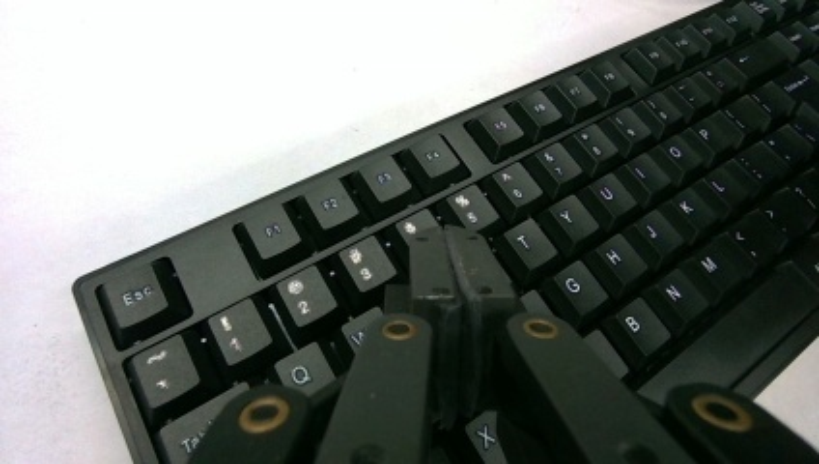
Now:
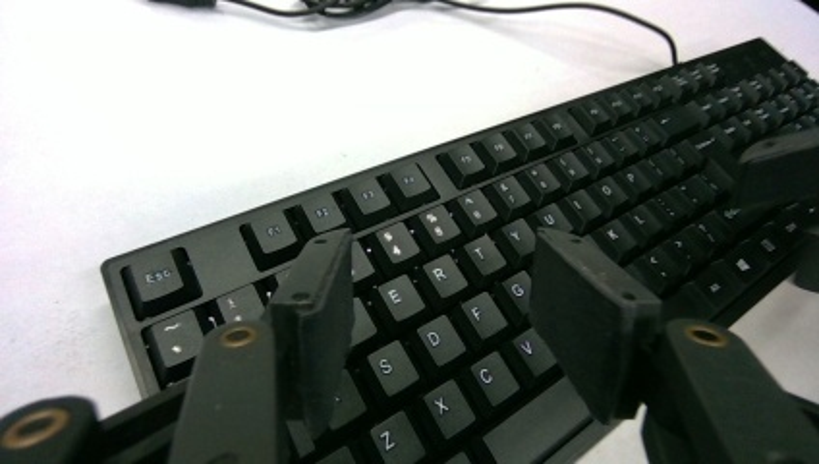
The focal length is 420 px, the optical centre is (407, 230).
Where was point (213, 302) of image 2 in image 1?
[204, 323]
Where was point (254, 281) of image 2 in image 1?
[252, 293]
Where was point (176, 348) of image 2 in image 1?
[163, 384]
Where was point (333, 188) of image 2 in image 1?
[342, 172]
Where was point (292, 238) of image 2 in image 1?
[295, 238]
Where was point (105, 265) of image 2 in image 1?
[77, 285]
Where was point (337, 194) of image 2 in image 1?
[346, 179]
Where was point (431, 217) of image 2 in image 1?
[462, 200]
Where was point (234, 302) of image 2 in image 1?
[229, 322]
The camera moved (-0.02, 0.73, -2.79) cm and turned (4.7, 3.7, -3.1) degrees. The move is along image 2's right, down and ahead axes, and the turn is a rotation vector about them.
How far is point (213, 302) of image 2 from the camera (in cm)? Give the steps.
Same point in image 1: (204, 323)
Lens distortion: small
Corrected for the turn = (204, 323) rotated by (-4.7, -3.7, 3.1) degrees = (159, 351)
Parallax in x = 159 - 213 = -54 px
Pixels from centre = 159 - 407 = -248 px
Depth = (focal length * move right - pixels from centre * move ahead) / parallax = (420 * (-0.02) - (-248) * (-2.79)) / (-54) = (-8.4 - 691.92) / (-54) = -700.32 / (-54) = 13.0 cm
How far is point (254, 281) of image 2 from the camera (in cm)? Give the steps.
Same point in image 1: (252, 293)
Lens distortion: small
Corrected for the turn = (252, 293) rotated by (-4.7, -3.7, 3.1) degrees = (213, 321)
Parallax in x = 213 - 254 = -41 px
Pixels from centre = 213 - 407 = -194 px
Depth = (focal length * move right - pixels from centre * move ahead) / parallax = (420 * (-0.02) - (-194) * (-2.79)) / (-41) = (-8.4 - 541.26) / (-41) = -549.66 / (-41) = 13.4 cm
